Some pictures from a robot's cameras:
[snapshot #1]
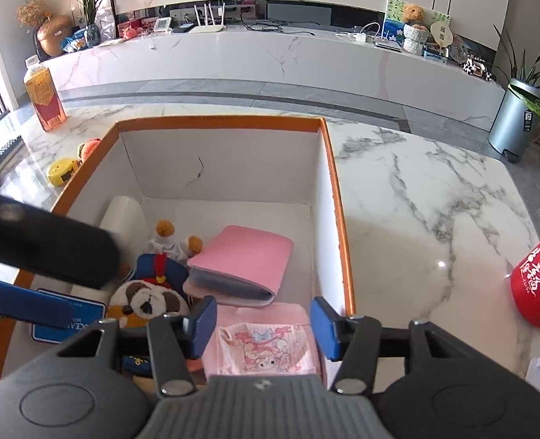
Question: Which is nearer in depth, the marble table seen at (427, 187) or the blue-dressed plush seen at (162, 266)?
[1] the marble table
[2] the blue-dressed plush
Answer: 2

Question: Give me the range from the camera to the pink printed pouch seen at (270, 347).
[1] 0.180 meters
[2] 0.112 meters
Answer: 1

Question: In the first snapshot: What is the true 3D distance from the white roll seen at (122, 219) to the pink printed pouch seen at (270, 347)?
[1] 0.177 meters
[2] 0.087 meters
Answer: 1

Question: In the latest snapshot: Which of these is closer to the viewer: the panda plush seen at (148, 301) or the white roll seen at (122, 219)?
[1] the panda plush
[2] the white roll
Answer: 1

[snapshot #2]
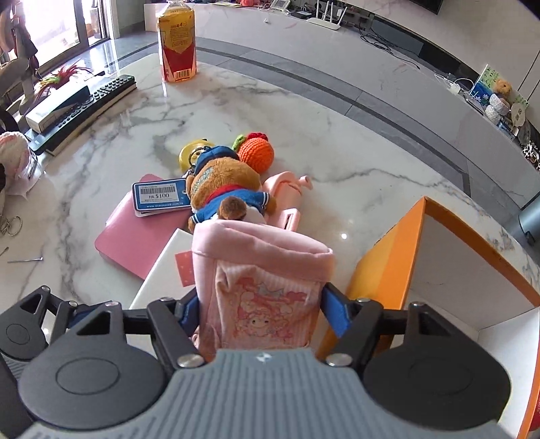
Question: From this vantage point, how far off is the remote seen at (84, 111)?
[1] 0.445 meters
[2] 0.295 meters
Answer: 2

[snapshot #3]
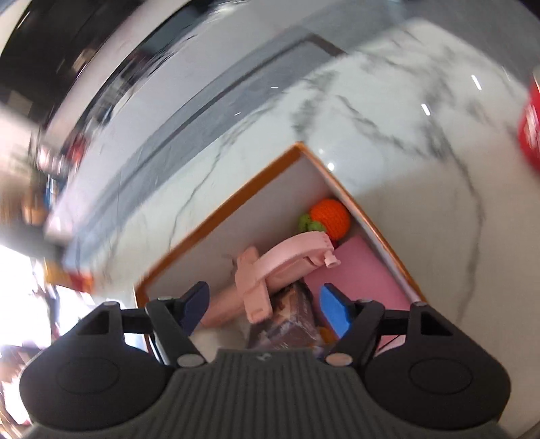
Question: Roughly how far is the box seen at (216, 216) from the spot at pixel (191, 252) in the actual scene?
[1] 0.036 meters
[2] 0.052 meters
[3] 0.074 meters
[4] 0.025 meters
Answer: 2

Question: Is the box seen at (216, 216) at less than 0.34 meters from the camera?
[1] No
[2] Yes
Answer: 2

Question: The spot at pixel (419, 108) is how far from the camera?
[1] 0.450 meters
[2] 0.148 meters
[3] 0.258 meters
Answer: 3

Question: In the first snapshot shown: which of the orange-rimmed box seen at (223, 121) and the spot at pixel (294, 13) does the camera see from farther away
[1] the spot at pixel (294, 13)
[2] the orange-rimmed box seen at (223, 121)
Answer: 1

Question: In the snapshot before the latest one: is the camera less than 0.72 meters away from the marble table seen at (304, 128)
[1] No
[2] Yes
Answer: 2

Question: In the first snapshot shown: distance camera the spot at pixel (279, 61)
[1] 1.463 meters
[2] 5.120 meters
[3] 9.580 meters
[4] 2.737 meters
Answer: 1

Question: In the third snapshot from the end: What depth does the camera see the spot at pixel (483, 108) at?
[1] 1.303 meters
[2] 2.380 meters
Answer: 1

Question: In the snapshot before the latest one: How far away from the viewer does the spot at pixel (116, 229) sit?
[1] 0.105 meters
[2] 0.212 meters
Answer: 2

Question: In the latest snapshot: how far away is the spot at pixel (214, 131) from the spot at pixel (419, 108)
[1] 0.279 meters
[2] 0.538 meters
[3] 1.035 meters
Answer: 3

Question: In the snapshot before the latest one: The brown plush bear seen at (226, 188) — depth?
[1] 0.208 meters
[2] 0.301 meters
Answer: 1

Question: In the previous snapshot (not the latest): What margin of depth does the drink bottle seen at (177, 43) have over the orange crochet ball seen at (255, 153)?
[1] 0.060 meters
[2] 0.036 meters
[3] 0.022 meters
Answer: 1

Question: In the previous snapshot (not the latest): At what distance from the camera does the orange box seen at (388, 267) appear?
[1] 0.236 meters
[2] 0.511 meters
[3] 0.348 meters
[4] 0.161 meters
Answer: 4

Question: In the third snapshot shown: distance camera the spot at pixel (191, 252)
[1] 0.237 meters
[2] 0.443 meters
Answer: 1

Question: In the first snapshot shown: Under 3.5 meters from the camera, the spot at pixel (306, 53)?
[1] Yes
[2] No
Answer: 1

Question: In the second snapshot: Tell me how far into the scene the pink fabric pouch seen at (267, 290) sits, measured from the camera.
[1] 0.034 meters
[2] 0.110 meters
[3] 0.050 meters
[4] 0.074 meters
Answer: 2

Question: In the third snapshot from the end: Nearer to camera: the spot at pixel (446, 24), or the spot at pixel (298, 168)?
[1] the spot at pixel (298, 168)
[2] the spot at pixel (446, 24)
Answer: 1

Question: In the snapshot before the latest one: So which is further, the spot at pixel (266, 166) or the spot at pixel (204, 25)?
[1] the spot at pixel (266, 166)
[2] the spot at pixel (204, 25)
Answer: 2

